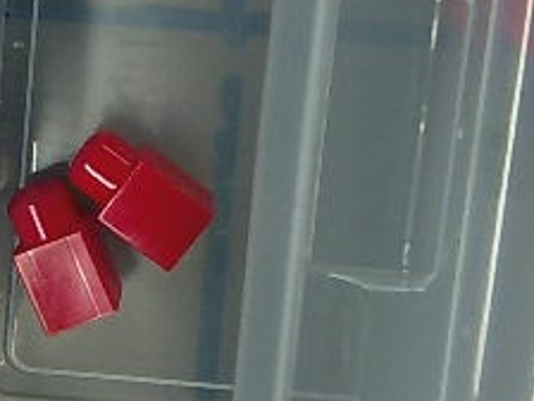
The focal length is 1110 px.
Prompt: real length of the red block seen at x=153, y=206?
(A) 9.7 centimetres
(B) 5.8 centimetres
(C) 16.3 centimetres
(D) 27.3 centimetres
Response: (B) 5.8 centimetres

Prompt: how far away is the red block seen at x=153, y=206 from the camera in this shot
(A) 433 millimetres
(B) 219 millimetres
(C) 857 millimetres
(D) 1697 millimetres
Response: (A) 433 millimetres

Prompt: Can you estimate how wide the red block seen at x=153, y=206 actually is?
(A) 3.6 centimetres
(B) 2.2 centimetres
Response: (A) 3.6 centimetres

